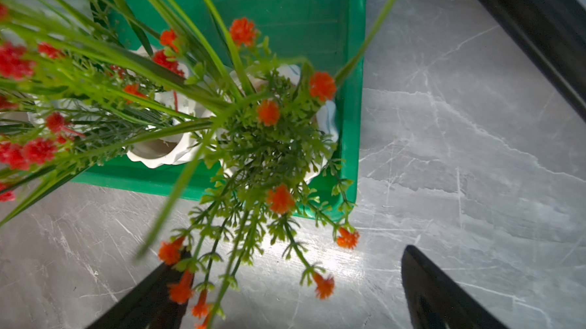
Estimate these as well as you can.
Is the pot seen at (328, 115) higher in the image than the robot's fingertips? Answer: yes
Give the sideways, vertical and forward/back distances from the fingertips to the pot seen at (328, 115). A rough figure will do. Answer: 0.02 m right; 0.03 m up; 0.07 m forward
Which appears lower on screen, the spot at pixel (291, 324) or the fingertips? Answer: the spot at pixel (291, 324)
